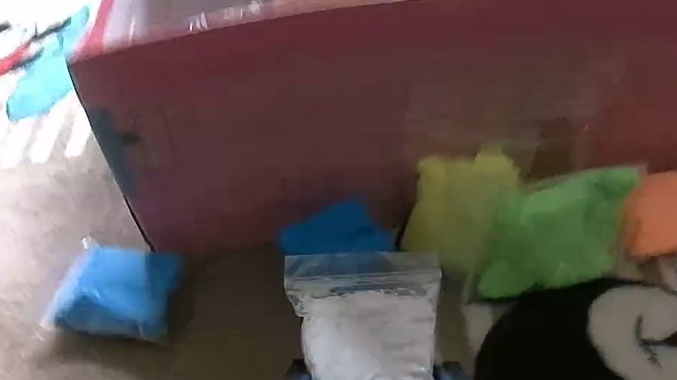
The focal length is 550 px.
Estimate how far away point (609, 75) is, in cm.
18.2
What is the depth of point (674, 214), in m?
0.22
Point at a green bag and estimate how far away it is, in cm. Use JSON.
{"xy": [555, 239], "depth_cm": 18.9}
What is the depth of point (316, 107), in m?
0.17
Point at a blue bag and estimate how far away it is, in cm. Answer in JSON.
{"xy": [115, 293], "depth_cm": 18.7}
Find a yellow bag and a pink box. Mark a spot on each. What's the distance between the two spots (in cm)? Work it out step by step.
Yellow bag: at (454, 203), depth ≈ 19.5 cm
Pink box: at (417, 108), depth ≈ 17.7 cm
Difference in the image plane ≈ 3.3 cm
Depth difference = 19.5 - 17.7 = 1.8 cm
Straight-line distance = √(difference in the image plane² + depth difference²) = √(3.3² + 1.8²) = 3.8 cm
